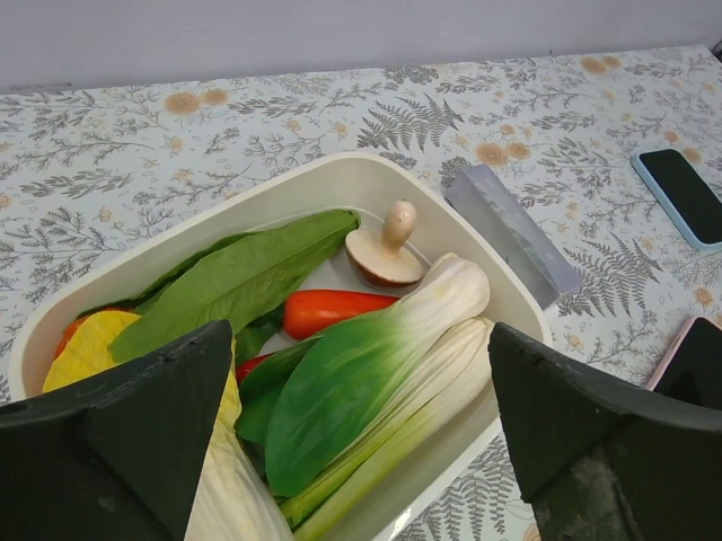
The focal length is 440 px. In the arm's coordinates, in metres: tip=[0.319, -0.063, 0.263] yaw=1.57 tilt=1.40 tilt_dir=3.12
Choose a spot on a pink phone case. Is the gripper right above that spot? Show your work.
Pink phone case: pixel (668, 357)
Spot straight below the gripper: (328, 431)
Gap right in the image ≈ 0.340 m
Gap up in the image ≈ 0.092 m
Image right, in the arm's axes = (cos(yaw), sin(yaw)) = (cos(1.57), sin(1.57)) = (0.001, 1.000)
Image up, in the arm's axes = (-sin(yaw), cos(yaw)) = (-1.000, 0.001)
Move = gap right · image right + gap up · image up = 0.340 · (0.001, 1.000) + 0.092 · (-1.000, 0.001) = (-0.092, 0.340) m
Target = tip + move = (0.319, -0.063) + (-0.092, 0.340) = (0.227, 0.277) m
Length of the move = √((-0.092)² + 0.340²) = 0.352 m
Lined up (within 0.02 m)? 0.352 ≥ 0.02, so no
